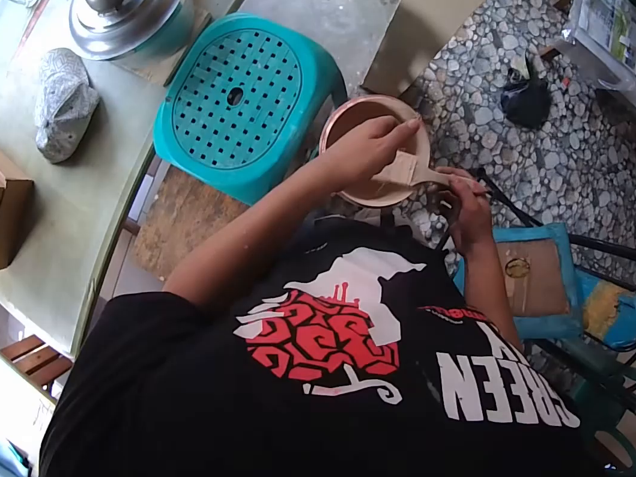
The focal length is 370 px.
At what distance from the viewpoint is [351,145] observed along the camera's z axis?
383 mm

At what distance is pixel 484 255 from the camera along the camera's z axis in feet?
1.608

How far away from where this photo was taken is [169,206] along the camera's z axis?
112.2cm

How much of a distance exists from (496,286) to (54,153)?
0.864m

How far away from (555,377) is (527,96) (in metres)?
1.496

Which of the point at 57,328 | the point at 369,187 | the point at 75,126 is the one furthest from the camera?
the point at 57,328

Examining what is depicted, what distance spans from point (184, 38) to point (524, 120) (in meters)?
1.494

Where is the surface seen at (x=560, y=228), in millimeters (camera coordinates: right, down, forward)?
(768, -16, 994)

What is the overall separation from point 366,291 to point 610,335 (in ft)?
2.647

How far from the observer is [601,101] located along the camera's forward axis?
4.824ft

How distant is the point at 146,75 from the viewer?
0.644 meters

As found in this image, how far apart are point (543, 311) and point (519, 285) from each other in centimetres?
11.1

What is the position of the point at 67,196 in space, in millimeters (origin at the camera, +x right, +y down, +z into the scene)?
(-574, -82, 699)

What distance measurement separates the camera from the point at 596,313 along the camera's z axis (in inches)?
29.75

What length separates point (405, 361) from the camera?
232mm

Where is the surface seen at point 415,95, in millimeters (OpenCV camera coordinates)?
(404, -584, 1406)

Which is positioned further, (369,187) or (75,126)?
(75,126)

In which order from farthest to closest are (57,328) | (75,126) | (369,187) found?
(57,328)
(75,126)
(369,187)

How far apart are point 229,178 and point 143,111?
0.895 ft

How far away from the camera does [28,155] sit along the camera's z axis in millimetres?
669

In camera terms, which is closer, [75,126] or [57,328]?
[75,126]

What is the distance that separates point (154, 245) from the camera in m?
1.143

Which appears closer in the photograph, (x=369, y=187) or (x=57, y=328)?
(x=369, y=187)
